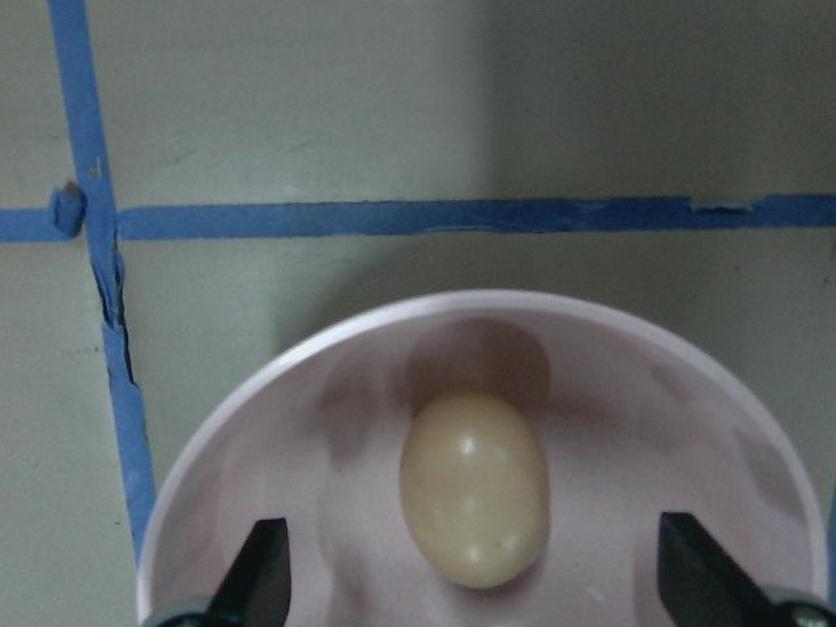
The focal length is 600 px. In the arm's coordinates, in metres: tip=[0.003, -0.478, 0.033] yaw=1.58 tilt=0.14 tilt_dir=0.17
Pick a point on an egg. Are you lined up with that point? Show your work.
Egg: pixel (474, 476)
Going straight down, the gripper lands at: (467, 527)
Error right in the image ≈ 0.002 m
Error up in the image ≈ 0.014 m
Image right, in the arm's axes = (cos(yaw), sin(yaw)) = (cos(1.58), sin(1.58)) = (-0.009, 1.000)
Image up, in the arm's axes = (-sin(yaw), cos(yaw)) = (-1.000, -0.009)
Move = error right · image right + error up · image up = 0.002 · (-0.009, 1.000) + 0.014 · (-1.000, -0.009) = (-0.014, 0.002) m
Goal = tip + move = (0.003, -0.478) + (-0.014, 0.002) = (-0.011, -0.476) m
Distance to move = √((-0.014)² + 0.002²) = 0.014 m
Lined up (within 0.02 m)? 0.014 < 0.02, so yes
